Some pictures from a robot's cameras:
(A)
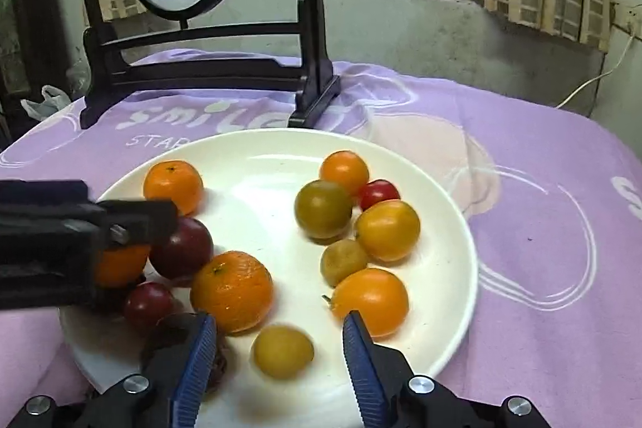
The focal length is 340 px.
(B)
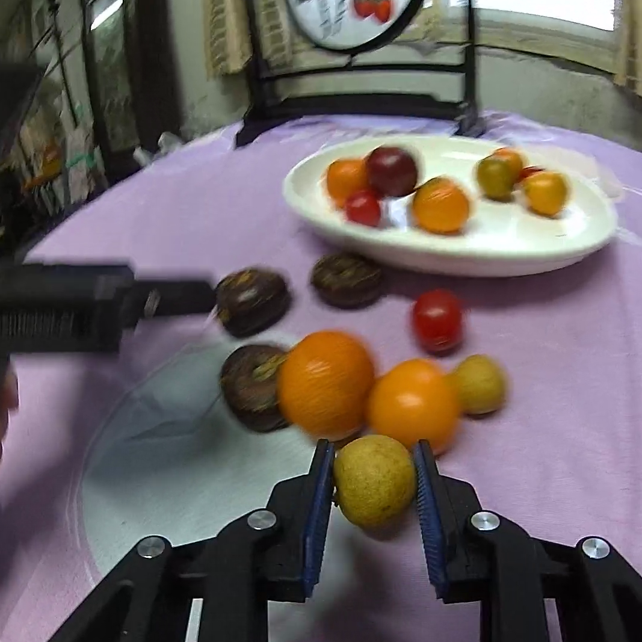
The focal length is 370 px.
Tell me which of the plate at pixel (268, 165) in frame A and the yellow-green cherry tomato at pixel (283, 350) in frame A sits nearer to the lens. the yellow-green cherry tomato
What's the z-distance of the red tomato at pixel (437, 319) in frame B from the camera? 17.2 cm
